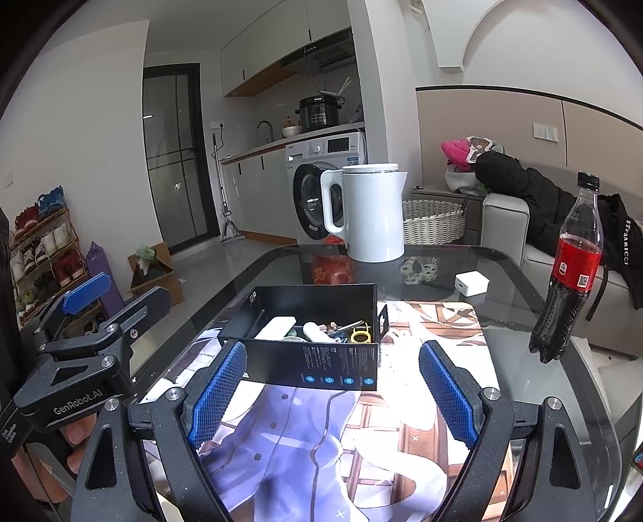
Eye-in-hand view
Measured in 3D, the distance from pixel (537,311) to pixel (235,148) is 2.9 m.
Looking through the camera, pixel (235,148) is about 2.3 m away.
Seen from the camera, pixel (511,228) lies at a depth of 0.7 m.
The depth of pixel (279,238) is 2.2 m.
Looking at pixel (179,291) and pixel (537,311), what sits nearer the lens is pixel (537,311).
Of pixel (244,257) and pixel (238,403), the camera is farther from pixel (244,257).
